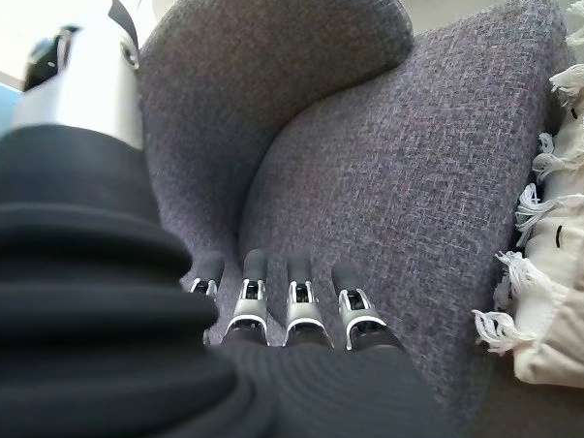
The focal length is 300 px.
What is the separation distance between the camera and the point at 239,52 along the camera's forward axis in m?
0.65

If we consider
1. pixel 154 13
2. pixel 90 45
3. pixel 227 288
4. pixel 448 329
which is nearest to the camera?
pixel 90 45

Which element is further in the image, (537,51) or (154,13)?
(154,13)

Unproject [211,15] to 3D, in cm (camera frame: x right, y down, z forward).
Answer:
(-17.1, -42.9, 61.4)

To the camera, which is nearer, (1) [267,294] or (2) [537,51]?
(2) [537,51]

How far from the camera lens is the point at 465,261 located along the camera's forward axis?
0.38m

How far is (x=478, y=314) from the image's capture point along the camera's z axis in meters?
0.37

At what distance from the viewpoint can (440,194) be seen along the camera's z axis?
412mm

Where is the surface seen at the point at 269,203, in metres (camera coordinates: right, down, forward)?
(-0.057, -0.038, 0.725)

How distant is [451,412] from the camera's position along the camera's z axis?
1.226 feet

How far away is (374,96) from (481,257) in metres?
0.34

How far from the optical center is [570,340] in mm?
307

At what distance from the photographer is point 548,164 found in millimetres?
399

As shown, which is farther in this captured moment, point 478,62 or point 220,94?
point 220,94

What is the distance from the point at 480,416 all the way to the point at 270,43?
0.67 m

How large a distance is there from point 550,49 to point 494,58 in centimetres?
5.6

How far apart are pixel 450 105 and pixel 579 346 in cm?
30.6

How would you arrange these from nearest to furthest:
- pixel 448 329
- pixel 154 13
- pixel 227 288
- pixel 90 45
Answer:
pixel 90 45
pixel 448 329
pixel 227 288
pixel 154 13

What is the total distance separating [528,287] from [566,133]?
19.0 centimetres

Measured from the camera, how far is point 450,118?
0.44 meters

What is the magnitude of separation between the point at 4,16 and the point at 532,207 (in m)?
1.88

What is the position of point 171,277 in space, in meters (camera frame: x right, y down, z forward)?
(-0.024, 0.011, 0.060)

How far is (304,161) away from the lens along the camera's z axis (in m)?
0.67
